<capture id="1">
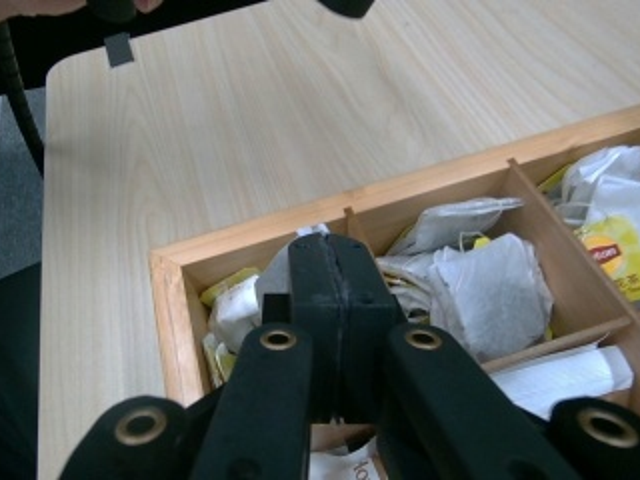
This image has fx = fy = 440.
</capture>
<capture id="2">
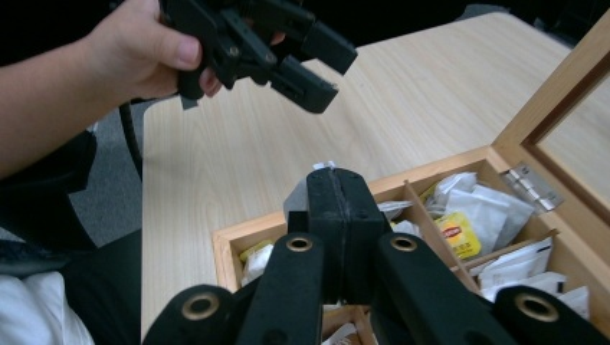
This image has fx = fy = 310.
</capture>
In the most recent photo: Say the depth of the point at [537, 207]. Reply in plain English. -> Maybe 21.4 cm.
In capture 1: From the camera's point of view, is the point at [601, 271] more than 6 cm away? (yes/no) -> yes
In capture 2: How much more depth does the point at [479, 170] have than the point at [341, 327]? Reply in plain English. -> About 3.7 cm.
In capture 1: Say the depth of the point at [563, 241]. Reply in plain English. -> The depth is 16.4 cm.
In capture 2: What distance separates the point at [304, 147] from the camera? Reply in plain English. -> 36.9 cm.
